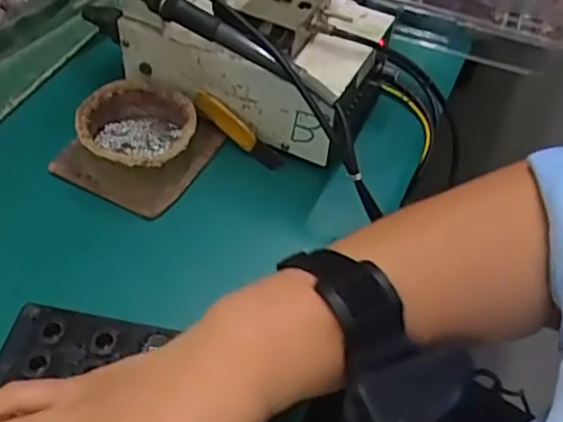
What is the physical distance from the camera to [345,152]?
0.427 metres

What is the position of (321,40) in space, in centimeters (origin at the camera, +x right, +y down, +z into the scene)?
(2.9, -12.2, 46.3)

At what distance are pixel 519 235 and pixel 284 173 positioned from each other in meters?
0.190

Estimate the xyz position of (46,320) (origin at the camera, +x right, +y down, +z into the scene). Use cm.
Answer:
(-13.7, 6.4, 37.0)

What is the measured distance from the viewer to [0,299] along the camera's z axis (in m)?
0.399

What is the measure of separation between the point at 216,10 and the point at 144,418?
28.1 cm

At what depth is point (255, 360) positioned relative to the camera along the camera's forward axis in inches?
11.72

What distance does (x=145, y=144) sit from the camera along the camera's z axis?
48.5cm

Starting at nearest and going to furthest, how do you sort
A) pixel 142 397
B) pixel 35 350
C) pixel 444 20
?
1. pixel 142 397
2. pixel 35 350
3. pixel 444 20

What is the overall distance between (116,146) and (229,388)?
0.251 metres

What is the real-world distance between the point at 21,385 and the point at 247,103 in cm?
25.1

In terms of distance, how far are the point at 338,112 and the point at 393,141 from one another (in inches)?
3.67

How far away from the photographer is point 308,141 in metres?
0.465

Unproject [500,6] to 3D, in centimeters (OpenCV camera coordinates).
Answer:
(19.2, -18.0, 57.4)

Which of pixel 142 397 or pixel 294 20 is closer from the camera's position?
pixel 142 397

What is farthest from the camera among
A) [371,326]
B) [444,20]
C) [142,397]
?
[444,20]

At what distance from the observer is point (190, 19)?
436 millimetres

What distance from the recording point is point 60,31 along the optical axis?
22.35 inches

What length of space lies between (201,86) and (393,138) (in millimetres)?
153

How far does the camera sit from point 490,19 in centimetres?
57.5

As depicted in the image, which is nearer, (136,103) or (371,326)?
(371,326)

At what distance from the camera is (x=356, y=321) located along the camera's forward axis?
31.1 centimetres

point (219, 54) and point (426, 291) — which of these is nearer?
point (426, 291)
